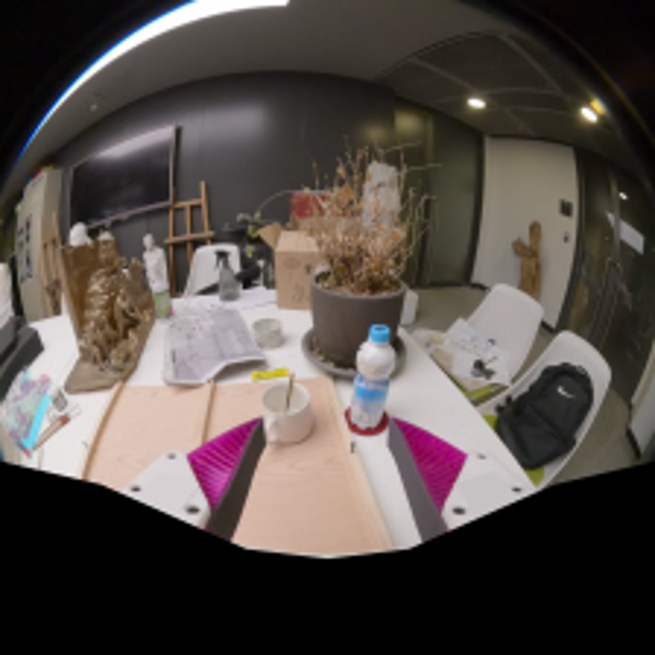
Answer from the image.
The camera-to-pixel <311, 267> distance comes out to 842mm.
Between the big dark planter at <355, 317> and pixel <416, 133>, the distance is 3154mm.
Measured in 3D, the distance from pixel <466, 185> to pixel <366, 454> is 3876mm.
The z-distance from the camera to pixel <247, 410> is 480mm.
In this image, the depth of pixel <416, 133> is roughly 2326mm.
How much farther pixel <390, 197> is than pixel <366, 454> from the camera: 1572mm.
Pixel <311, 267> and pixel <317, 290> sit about 324mm from each other.
